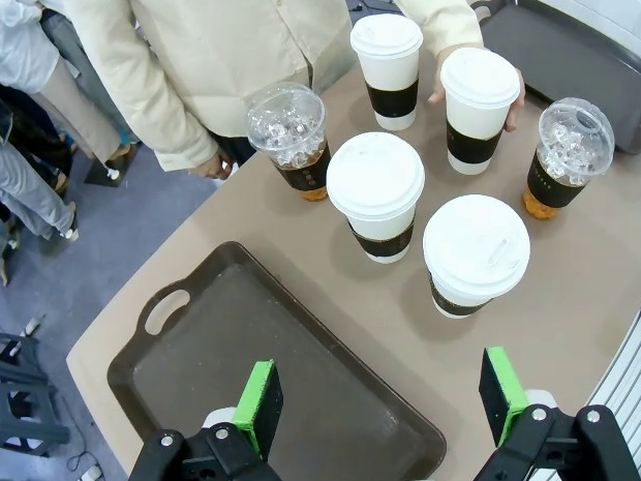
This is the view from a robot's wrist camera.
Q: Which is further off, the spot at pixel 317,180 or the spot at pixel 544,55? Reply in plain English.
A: Between the spot at pixel 544,55 and the spot at pixel 317,180, the one that lies farther from the camera is the spot at pixel 544,55.
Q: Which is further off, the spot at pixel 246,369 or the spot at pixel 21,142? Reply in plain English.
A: Between the spot at pixel 21,142 and the spot at pixel 246,369, the one that lies farther from the camera is the spot at pixel 21,142.
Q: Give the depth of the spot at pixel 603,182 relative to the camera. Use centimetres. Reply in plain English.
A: In this image, the depth of the spot at pixel 603,182 is roughly 43.4 centimeters.
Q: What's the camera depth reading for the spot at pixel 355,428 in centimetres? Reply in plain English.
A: The spot at pixel 355,428 appears at a camera distance of 39.3 centimeters.
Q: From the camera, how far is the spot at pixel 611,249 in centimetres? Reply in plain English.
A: The spot at pixel 611,249 appears at a camera distance of 39.7 centimeters.
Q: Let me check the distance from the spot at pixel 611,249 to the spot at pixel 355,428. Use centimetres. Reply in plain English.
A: The estimated distance from the spot at pixel 355,428 to the spot at pixel 611,249 is 40.8 centimeters.
